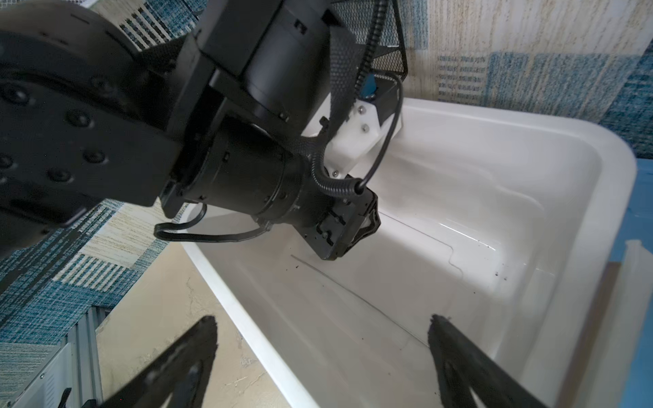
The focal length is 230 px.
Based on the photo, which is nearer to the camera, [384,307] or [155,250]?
[384,307]

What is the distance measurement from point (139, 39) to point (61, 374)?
2.200 ft

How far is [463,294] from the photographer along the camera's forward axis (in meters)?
0.27

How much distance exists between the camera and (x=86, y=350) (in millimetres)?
493

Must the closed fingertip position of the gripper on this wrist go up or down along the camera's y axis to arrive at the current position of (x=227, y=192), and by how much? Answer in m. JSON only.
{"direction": "up", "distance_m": 0.055}

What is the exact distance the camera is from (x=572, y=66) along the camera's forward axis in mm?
257

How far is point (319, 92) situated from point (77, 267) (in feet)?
2.29

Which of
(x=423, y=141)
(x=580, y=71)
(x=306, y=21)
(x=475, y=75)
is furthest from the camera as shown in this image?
(x=475, y=75)

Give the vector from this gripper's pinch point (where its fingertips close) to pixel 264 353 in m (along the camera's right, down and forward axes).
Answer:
(-0.039, 0.048, 0.064)

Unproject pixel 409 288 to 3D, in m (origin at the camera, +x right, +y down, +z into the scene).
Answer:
(0.111, 0.105, 0.294)

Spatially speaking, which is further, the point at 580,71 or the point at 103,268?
the point at 103,268

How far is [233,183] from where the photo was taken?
5.08 inches

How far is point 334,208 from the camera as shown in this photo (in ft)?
0.62

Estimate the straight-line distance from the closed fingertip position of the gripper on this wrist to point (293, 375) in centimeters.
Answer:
7.7

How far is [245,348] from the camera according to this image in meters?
0.35

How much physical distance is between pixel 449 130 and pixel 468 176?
5.1cm

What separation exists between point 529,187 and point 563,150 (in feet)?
0.14

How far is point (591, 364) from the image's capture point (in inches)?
3.88

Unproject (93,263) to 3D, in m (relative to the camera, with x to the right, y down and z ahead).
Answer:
(-0.532, 0.135, 0.531)

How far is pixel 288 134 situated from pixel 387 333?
26.0 centimetres

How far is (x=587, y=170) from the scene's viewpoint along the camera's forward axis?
0.14m

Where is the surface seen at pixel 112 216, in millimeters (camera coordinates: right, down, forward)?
(-478, 32, 521)

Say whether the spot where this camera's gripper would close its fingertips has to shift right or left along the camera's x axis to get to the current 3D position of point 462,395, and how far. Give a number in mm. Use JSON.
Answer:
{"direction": "right", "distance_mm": 49}

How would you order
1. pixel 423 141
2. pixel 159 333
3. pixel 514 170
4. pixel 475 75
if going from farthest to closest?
pixel 159 333
pixel 475 75
pixel 423 141
pixel 514 170

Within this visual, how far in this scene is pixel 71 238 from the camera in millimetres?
487

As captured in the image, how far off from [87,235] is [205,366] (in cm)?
63.1

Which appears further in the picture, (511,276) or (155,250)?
(155,250)
